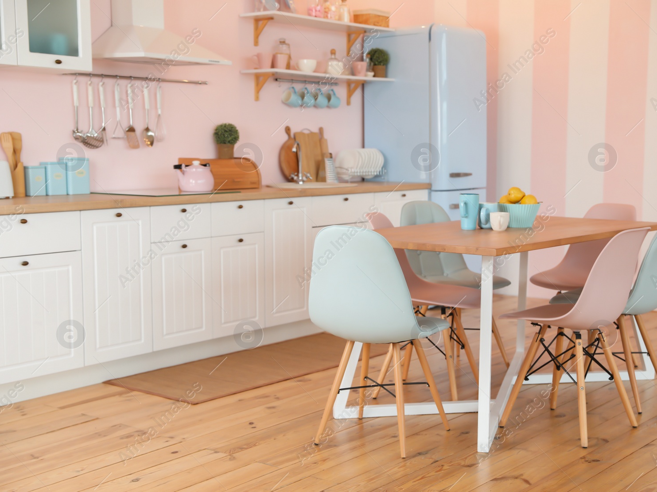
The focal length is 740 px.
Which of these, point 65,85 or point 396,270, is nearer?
point 396,270

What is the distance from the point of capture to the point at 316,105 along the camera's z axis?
5099 mm

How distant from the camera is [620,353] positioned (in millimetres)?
3719

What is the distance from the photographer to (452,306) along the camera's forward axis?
10.3ft

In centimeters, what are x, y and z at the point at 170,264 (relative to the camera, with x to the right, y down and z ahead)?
(-78, 9, 366)

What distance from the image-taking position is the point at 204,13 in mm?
4345

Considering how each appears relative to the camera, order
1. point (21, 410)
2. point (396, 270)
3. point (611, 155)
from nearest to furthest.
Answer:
1. point (396, 270)
2. point (21, 410)
3. point (611, 155)

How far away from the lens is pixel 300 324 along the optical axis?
14.8ft

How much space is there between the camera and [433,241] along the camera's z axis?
2.65 meters

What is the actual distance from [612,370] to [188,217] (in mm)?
2086

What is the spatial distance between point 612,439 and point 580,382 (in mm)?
244

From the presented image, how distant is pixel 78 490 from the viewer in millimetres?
2326

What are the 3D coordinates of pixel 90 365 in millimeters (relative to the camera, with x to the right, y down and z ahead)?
(-1092, 547, 3413)

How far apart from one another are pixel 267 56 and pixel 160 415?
8.05 feet

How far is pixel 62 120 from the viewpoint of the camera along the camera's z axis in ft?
12.3

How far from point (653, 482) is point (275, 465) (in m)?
1.22

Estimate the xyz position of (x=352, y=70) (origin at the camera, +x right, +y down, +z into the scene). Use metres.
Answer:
(0.17, -1.26, 5.32)

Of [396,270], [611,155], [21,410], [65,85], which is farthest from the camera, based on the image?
[611,155]

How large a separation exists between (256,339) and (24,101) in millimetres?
1726

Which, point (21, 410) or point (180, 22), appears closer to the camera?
point (21, 410)

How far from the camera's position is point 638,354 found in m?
3.96

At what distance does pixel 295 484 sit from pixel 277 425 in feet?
1.83

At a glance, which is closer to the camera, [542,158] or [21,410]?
[21,410]
